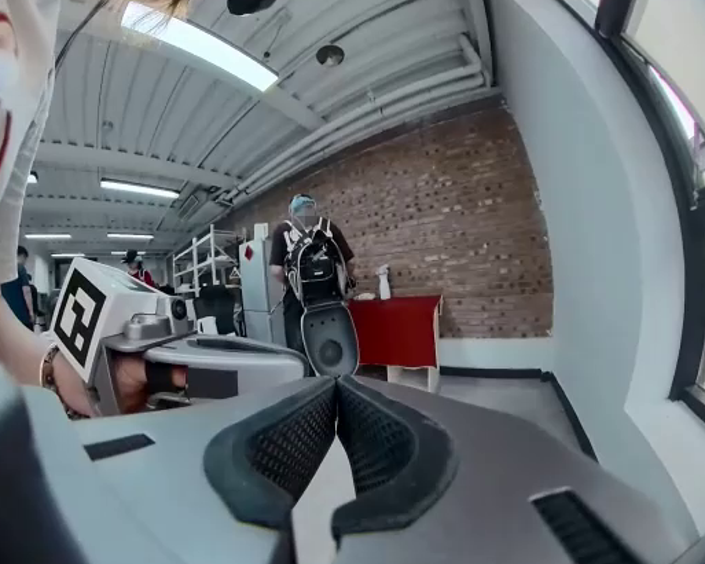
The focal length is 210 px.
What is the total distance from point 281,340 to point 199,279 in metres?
2.532

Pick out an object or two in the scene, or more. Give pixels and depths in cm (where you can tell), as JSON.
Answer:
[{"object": "brick wall", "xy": [454, 241], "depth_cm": 170.4}, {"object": "backpack", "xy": [312, 262]}, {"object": "red bench", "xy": [397, 323], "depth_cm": 140.1}]

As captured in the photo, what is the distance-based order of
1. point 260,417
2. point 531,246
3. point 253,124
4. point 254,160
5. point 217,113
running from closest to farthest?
point 260,417
point 531,246
point 217,113
point 253,124
point 254,160

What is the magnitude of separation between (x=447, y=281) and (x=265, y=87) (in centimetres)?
220.3

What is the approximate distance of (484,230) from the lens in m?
1.560

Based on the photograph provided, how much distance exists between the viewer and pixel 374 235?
82.64 inches

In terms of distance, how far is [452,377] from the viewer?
1.673 meters

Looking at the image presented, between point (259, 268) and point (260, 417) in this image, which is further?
point (259, 268)

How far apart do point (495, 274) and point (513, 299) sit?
9.90 inches

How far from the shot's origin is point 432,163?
1.720 metres

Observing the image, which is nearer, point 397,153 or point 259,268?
point 397,153

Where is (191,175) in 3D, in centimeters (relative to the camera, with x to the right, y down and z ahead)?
(-239.9, -158.1, 238.4)

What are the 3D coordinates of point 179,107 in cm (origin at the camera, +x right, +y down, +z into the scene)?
(-175.1, -176.4, 130.0)

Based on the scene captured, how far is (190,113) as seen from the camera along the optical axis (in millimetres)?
1431

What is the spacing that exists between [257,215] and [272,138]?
4.287ft

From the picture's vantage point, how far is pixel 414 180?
1830 mm

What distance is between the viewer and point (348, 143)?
6.932 ft

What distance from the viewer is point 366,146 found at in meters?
2.048
